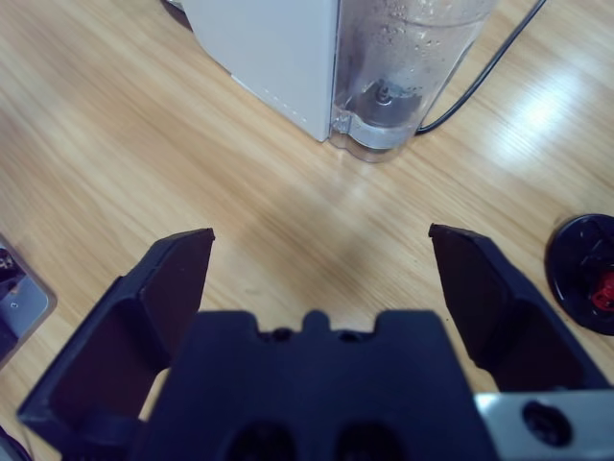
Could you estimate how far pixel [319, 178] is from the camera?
27.4 centimetres.
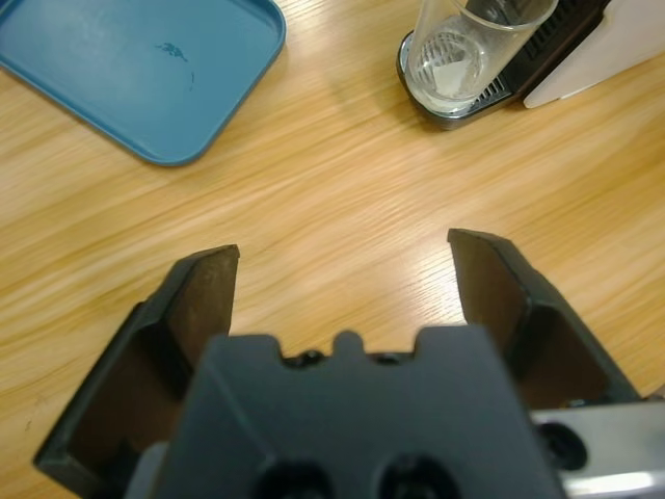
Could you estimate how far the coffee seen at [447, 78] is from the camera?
21.4 centimetres.
